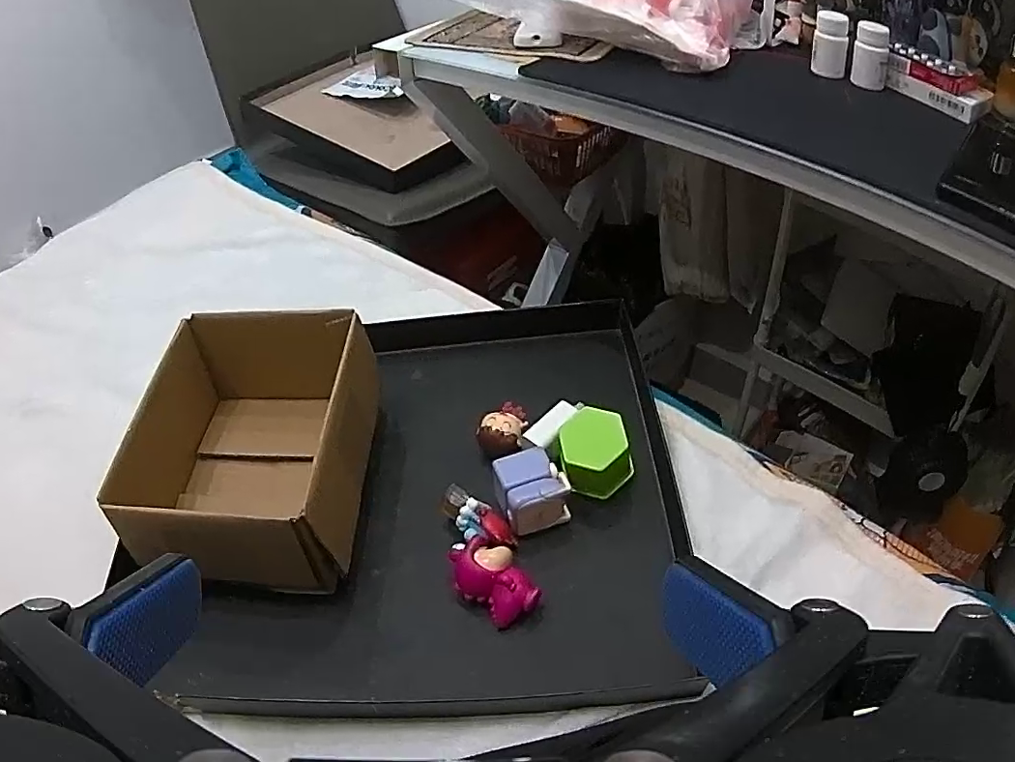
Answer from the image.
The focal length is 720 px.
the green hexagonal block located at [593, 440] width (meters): 0.05
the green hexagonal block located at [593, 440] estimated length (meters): 0.07
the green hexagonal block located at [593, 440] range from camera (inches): 19
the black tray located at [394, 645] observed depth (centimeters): 45
